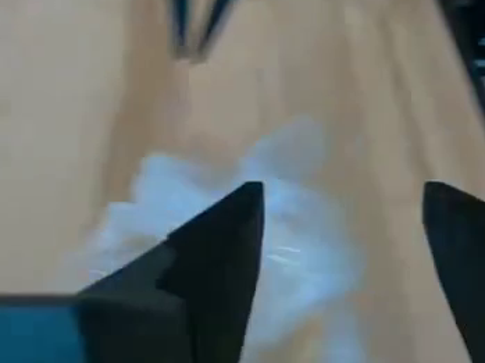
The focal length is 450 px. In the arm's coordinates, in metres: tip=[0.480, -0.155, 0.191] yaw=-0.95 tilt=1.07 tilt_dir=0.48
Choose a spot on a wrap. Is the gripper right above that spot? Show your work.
Wrap: at (303, 246)
Where the gripper would land: below the picture
Error right in the picture ≈ 0.033 m
Error up in the picture ≈ 0.074 m
Picture right, in the arm's axes = (cos(yaw), sin(yaw)) = (cos(-0.95), sin(-0.95)) = (0.582, -0.813)
Picture up, in the arm's axes = (-sin(yaw), cos(yaw)) = (0.813, 0.582)
Move = error right × picture right + error up × picture up = 0.033 × (0.582, -0.813) + 0.074 × (0.813, 0.582) = (0.079, 0.016) m
Goal = tip + move = (0.480, -0.155) + (0.079, 0.016) = (0.559, -0.139) m
Length of the move = √(0.079² + 0.016²) = 0.081 m
Lined up (within 0.02 m)? 0.081 ≥ 0.02, so no
